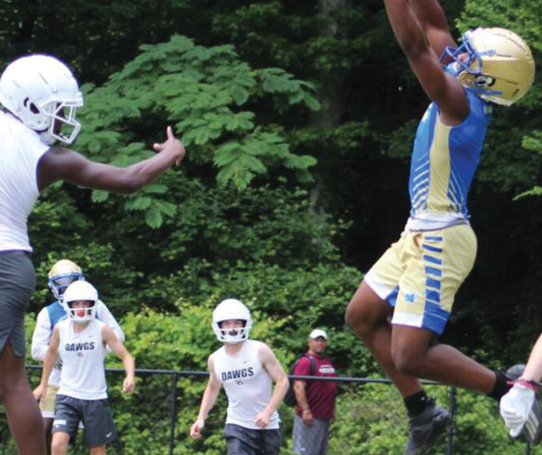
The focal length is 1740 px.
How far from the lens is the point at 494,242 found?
35885 mm

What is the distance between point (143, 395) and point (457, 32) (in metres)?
10.0

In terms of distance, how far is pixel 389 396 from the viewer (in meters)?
25.4

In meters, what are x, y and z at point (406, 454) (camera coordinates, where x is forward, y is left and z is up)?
(8.34, -0.65, -1.09)

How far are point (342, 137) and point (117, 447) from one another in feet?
31.4

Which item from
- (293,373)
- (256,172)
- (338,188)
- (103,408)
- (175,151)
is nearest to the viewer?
(175,151)

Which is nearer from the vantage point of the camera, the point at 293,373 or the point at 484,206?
the point at 293,373

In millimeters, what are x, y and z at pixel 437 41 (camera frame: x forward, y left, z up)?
(7618, -732, 815)

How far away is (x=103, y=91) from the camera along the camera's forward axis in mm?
28942

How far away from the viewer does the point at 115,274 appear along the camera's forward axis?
29.0 m

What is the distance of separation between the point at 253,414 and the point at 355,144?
1705 cm

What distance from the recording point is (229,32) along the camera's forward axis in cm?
3291

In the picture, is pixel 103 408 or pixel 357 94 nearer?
pixel 103 408

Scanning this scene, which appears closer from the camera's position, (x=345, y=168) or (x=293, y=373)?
(x=293, y=373)

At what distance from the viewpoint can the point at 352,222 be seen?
110 ft

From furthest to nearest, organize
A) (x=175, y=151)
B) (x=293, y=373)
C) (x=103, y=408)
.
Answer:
(x=293, y=373), (x=103, y=408), (x=175, y=151)

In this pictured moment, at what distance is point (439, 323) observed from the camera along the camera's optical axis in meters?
7.86

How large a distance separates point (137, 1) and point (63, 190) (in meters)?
5.74

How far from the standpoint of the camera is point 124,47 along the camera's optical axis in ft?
112

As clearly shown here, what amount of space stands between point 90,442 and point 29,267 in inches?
344

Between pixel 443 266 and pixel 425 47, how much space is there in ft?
3.61

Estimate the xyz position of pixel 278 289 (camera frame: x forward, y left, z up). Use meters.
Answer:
(29.31, -0.12, -1.04)

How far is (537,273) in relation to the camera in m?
35.2
